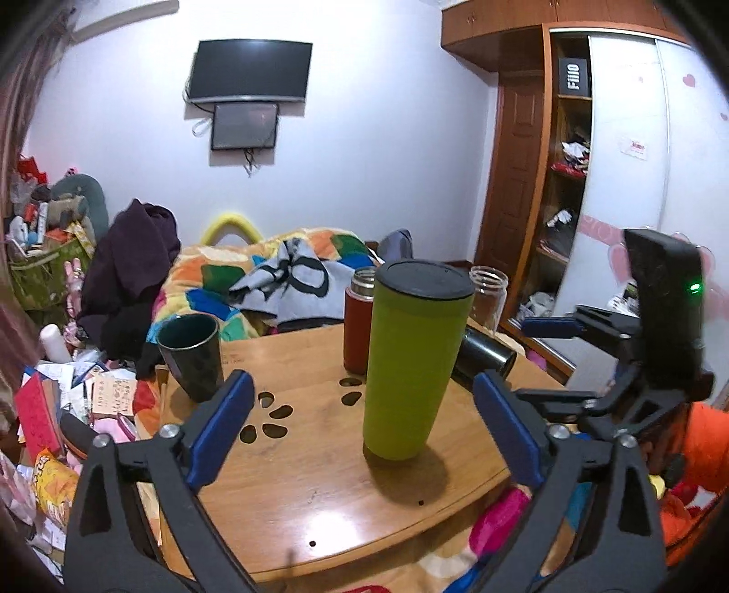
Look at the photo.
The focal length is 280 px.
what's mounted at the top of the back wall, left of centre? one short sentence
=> It's a flat black screen that looks like a TV.
How far is the wooden table near (318, 492) from me, looking through this camera in cm? Roughly is fine.
=> 20 centimeters
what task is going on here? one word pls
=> Grasping
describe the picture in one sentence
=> A gripper with blue pads reaches over a wooden table holding several cups and bottles, in a cluttered bedroom with a bed, a wall-mounted screen and a wardrobe.
From this vantage point, how far off is the tall green cup near (413, 360) in cm? Roughly is fine.
=> 17 centimeters
Compared with the dark green mug near (192, 356), is the spot at pixel (468, 403) farther from the camera?
=> yes
